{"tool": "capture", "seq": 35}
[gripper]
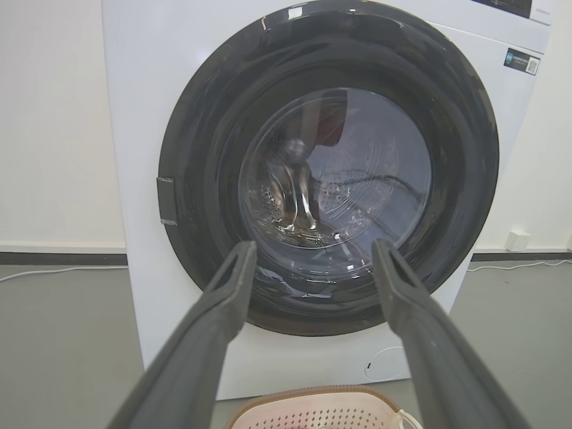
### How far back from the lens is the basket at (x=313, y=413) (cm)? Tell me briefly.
Around 47.3 cm.

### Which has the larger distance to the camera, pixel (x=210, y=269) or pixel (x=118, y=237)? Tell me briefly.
Pixel (x=118, y=237) is the more distant one.

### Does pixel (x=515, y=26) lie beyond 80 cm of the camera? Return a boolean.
False

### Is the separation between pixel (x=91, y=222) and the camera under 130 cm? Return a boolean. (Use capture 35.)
True

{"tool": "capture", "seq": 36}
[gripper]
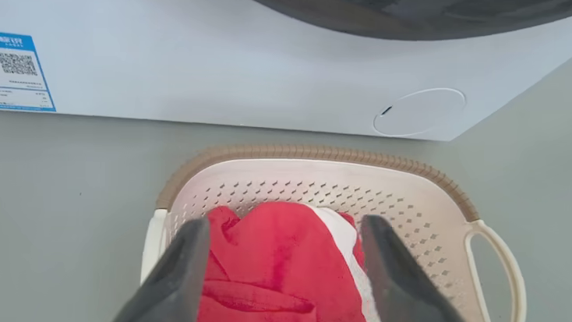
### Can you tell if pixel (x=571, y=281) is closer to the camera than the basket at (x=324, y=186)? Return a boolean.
False

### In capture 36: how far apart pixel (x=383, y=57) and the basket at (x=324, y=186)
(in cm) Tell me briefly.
It's about 13.4 cm.

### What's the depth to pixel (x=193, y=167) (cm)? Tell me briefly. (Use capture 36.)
That's 28.9 cm.

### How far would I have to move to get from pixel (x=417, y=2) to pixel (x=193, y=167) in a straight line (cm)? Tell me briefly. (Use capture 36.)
Around 19.5 cm.

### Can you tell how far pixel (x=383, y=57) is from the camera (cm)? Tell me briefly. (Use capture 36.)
Roughly 35.7 cm.

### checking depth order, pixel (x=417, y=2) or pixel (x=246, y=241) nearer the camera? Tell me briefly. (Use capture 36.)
Pixel (x=417, y=2), I think.

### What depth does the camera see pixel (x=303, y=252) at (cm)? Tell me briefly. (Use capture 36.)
Somewhere near 34.0 cm.

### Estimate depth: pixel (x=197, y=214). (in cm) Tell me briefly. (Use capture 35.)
39.5 cm or so.

